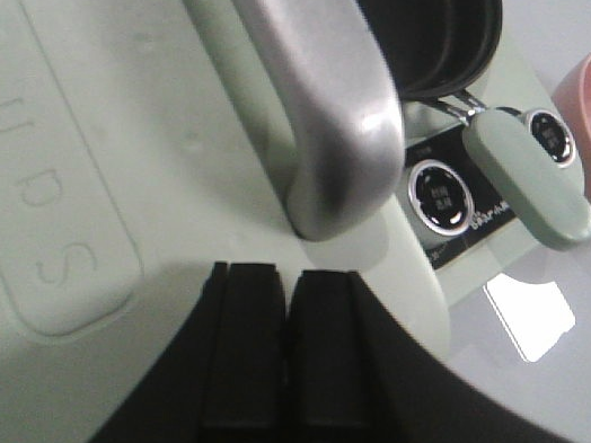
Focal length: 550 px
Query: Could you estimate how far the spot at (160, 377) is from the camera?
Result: 8.0 cm
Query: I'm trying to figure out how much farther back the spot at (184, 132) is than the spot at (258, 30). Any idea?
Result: 2.5 cm
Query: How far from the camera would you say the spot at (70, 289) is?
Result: 11.0 cm
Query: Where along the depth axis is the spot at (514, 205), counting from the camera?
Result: 22.5 cm
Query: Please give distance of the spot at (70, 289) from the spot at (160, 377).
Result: 4.0 cm
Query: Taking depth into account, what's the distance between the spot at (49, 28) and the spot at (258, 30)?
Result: 5.3 cm
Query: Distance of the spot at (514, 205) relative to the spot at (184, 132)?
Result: 15.3 cm
